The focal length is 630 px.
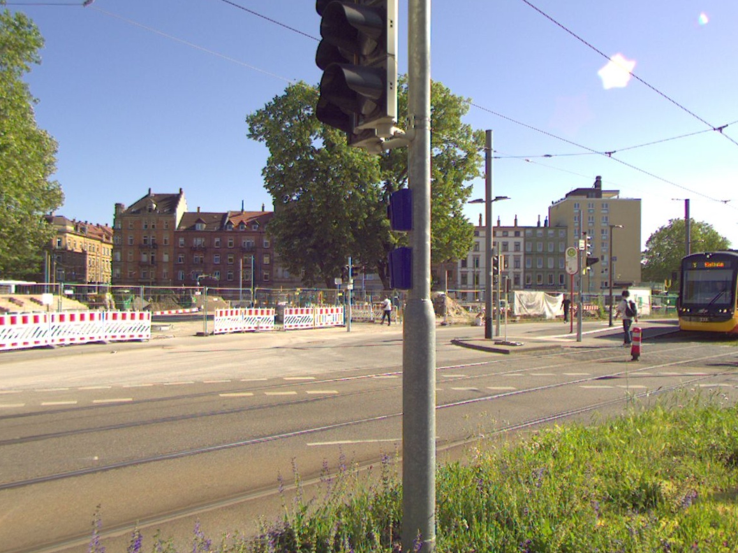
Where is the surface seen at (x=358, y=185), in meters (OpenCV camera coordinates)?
(-0.86, -6.98, 50.01)

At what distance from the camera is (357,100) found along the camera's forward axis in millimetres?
2867

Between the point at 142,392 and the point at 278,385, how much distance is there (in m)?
2.08

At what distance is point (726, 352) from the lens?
57.9ft

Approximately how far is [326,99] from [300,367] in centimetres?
1007

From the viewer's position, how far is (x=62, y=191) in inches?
1699

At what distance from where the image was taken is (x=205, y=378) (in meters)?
10.8

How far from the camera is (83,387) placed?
9821 millimetres

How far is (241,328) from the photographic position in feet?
91.4

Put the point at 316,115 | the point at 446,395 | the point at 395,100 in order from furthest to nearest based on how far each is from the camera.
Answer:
the point at 446,395
the point at 316,115
the point at 395,100

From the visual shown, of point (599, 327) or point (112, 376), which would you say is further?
point (599, 327)

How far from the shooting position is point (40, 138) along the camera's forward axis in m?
37.9

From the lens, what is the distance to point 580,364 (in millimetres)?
13938

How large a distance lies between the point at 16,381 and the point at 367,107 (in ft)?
32.0

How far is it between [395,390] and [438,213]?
4971cm

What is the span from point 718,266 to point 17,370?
987 inches

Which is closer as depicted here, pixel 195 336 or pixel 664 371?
pixel 664 371

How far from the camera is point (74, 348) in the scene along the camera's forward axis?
17326 mm

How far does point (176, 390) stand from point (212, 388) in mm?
567

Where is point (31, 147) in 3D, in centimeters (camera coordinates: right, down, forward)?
(-1823, -670, 3288)

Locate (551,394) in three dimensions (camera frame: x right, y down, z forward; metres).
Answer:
(2.75, 1.72, 9.71)

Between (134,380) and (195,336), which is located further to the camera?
(195,336)

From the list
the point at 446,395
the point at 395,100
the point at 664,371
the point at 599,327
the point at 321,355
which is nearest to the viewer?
the point at 395,100
